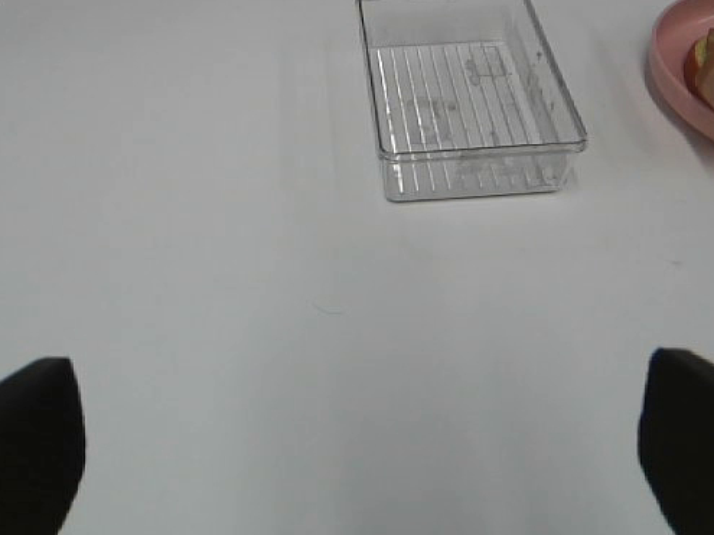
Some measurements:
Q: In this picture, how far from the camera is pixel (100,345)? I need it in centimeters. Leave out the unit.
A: 41.1
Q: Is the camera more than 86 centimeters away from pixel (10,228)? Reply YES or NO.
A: NO
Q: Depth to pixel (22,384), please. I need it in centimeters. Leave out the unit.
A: 10.6
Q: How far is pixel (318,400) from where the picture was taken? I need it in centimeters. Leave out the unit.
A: 38.9
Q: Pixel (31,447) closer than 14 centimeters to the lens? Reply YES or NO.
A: YES
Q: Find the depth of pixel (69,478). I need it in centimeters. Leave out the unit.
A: 11.8
